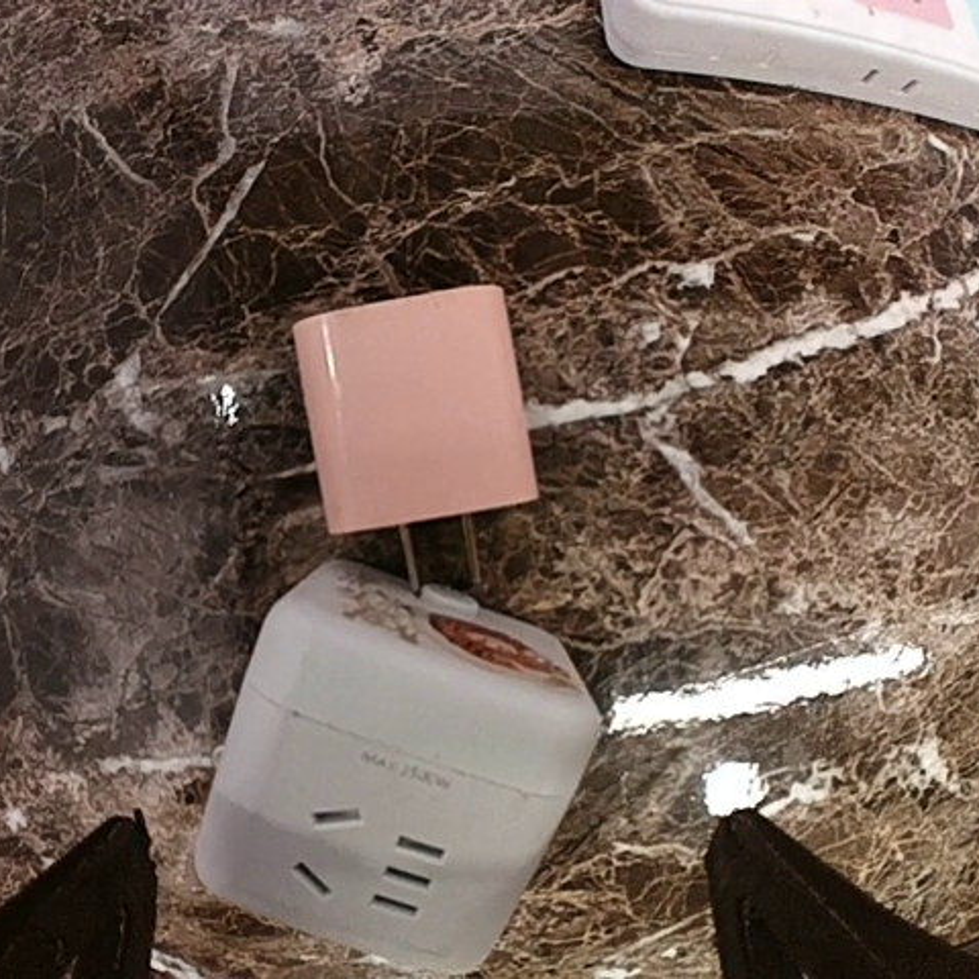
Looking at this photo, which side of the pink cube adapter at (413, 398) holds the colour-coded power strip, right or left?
right
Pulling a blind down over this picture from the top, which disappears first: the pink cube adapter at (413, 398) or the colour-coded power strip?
the colour-coded power strip
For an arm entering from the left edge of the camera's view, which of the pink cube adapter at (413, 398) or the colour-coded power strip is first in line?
the pink cube adapter
